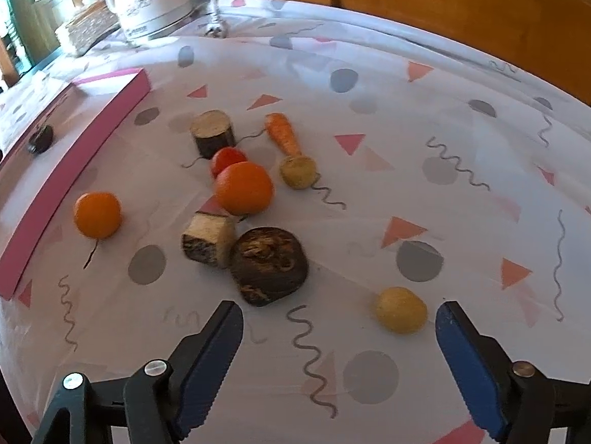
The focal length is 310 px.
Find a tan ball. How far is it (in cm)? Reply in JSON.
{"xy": [400, 310], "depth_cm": 16.2}
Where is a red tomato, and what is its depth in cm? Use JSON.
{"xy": [227, 156], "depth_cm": 22.3}
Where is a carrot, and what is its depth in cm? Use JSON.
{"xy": [278, 126], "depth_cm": 25.0}
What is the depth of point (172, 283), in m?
0.18
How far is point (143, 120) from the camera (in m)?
0.28
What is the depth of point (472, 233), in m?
0.21
